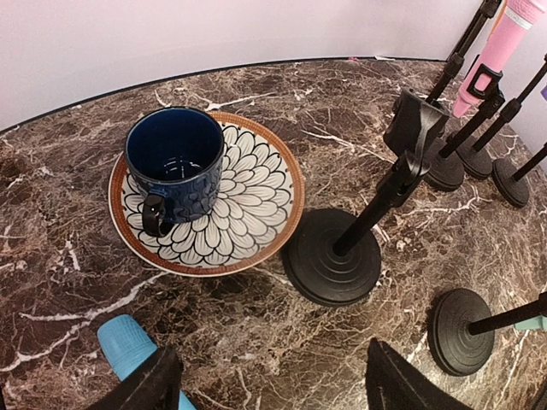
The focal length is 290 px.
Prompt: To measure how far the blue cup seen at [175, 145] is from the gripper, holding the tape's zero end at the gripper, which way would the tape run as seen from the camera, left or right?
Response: left

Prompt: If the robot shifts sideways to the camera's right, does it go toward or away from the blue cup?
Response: away from

